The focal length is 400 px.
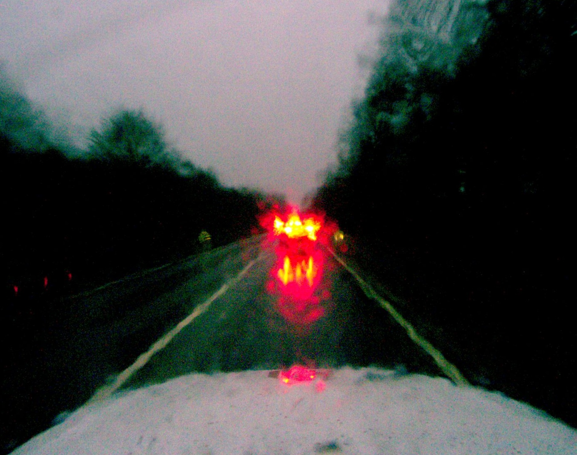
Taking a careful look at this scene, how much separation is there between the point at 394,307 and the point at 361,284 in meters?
2.90

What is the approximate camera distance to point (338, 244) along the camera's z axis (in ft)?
79.3

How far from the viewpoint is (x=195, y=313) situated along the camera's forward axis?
6721 millimetres

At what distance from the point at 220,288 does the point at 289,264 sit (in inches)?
491

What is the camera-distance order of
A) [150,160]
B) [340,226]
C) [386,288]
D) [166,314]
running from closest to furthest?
1. [166,314]
2. [386,288]
3. [340,226]
4. [150,160]

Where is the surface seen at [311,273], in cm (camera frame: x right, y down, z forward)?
(129, 245, 2137)

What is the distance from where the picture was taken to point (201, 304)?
727 cm

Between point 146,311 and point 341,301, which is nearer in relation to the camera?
point 146,311

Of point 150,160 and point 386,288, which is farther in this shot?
point 150,160

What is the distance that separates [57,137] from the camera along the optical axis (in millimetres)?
21369

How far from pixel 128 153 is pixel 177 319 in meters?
27.7

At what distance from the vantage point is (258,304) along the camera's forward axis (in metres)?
7.23

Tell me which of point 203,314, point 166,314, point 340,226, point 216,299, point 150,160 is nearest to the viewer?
point 166,314

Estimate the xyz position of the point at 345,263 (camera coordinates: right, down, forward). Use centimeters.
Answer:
(202, 129, 1413)

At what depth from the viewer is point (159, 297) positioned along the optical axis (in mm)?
6807

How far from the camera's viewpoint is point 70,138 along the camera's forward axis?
21452 millimetres

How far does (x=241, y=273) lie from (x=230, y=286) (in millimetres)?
2179

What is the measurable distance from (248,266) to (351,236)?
1171cm

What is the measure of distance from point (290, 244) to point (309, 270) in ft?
5.68

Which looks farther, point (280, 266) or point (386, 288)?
point (280, 266)

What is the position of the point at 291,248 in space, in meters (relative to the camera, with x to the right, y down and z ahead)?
(0.23, 1.15, 21.35)

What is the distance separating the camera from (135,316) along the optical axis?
20.7ft

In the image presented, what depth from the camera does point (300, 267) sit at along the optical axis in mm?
21275
